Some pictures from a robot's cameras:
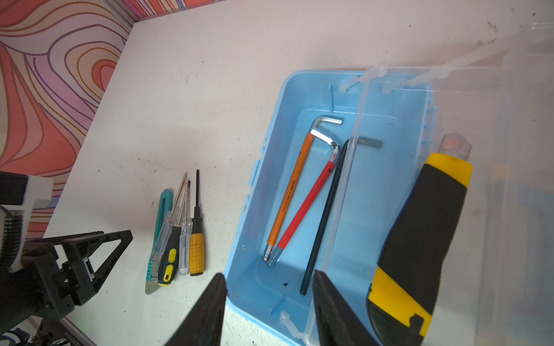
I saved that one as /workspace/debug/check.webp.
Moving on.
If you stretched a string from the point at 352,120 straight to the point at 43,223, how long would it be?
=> About 754mm.
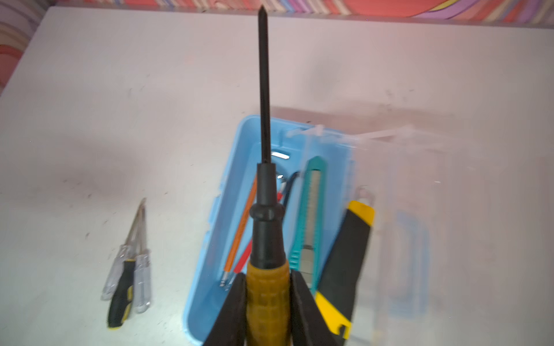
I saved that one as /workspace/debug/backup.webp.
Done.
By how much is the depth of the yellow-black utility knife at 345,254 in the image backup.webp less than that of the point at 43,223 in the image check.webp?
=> 296mm.
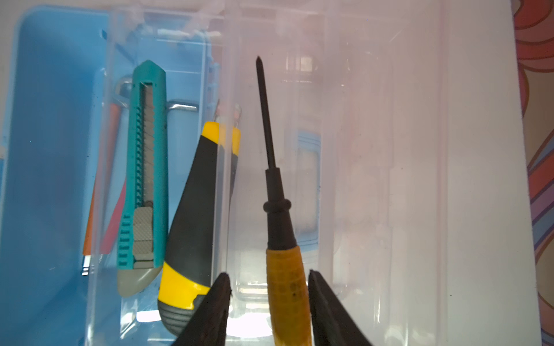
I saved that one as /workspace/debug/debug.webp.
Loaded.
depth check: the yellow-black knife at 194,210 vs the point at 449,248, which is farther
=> The point at 449,248.
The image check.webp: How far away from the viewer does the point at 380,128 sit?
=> About 257mm.
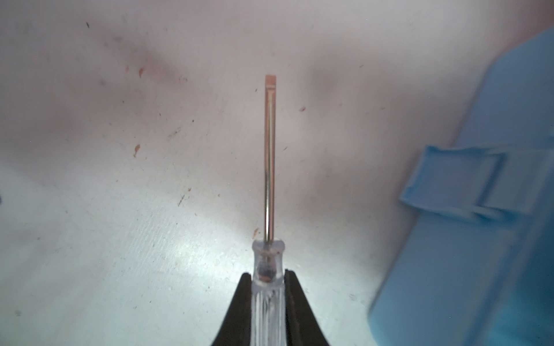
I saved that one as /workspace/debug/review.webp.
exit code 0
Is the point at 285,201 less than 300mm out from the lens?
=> Yes.
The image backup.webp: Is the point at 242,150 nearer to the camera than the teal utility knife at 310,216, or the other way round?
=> The teal utility knife at 310,216.
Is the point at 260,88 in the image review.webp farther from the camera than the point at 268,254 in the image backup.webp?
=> Yes.
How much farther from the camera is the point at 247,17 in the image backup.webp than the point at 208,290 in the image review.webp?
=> 257mm.
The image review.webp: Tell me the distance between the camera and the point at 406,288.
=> About 136mm.
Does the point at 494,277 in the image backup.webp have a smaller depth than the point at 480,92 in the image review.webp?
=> No.
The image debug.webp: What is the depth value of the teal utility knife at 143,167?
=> About 142mm.
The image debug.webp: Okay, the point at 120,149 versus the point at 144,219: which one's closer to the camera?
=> The point at 144,219.
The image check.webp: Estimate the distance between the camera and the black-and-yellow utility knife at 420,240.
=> About 141mm.
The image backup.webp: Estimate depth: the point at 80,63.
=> About 433mm.
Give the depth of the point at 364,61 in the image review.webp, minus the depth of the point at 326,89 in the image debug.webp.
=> -73mm.
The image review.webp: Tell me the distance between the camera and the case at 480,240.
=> About 105mm.
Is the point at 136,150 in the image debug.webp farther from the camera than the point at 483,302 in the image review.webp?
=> Yes.
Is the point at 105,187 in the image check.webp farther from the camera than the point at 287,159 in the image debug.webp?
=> Yes.
